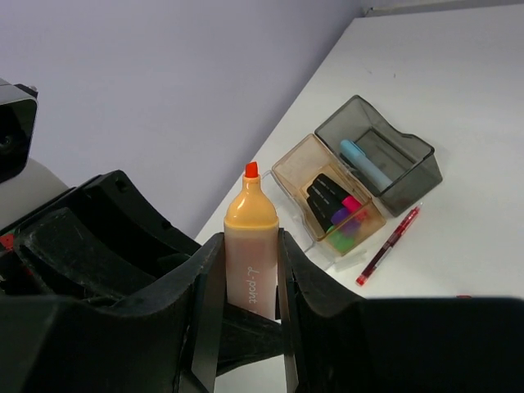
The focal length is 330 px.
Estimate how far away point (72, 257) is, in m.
0.126
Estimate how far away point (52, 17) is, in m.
0.411
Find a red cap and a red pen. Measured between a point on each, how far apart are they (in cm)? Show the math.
Red cap: pixel (251, 172), depth ≈ 13.7 cm
Red pen: pixel (372, 266), depth ≈ 38.1 cm
Offset across the image ≈ 16.1 cm
Depth offset = 38.1 - 13.7 = 24.4 cm
Distance = sqrt(offset across the image^2 + depth offset^2) = sqrt(16.1^2 + 24.4^2) = 29.2 cm
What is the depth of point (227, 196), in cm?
62.8
